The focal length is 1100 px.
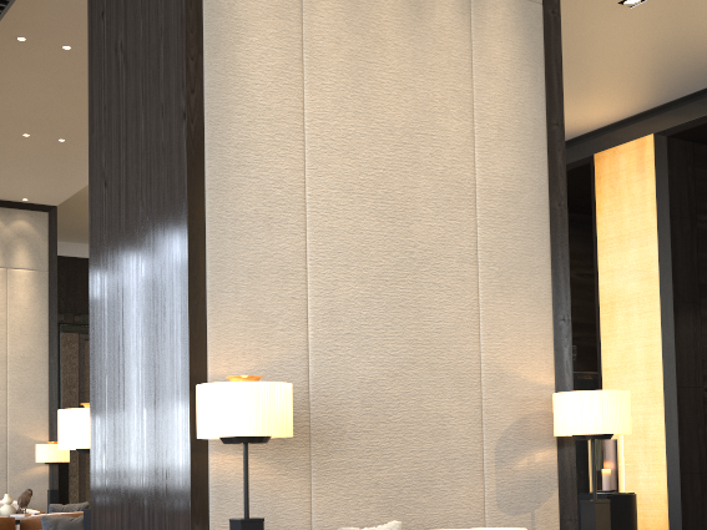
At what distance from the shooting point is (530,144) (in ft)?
18.9

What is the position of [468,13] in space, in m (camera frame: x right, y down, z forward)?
(0.58, -1.25, 5.66)

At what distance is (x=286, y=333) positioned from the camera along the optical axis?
483 centimetres

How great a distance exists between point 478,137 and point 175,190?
63.8 inches

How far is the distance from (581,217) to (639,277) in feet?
10.8

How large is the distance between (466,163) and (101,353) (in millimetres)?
2023

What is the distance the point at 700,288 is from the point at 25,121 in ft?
21.6

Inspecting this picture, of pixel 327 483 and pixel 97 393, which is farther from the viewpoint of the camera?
pixel 97 393

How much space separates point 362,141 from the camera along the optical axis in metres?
5.20

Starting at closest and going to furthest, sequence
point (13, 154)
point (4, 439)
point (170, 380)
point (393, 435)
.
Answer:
point (170, 380) → point (393, 435) → point (13, 154) → point (4, 439)

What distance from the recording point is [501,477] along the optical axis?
5312 millimetres

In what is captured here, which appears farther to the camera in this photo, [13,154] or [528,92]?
[13,154]

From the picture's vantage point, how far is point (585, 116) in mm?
11107

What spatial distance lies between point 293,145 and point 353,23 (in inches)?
27.6

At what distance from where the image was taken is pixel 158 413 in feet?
15.7

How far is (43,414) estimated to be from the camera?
1308 centimetres

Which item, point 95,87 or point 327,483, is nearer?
point 327,483

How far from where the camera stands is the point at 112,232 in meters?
5.43

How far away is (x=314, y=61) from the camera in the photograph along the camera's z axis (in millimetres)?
5137

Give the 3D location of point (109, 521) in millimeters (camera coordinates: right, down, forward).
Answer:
(-1172, 1229, 5244)

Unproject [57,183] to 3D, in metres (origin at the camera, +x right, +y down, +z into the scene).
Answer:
(-3.27, -0.88, 12.59)

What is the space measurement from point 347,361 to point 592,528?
4.74 feet

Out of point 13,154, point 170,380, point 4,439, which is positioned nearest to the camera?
point 170,380
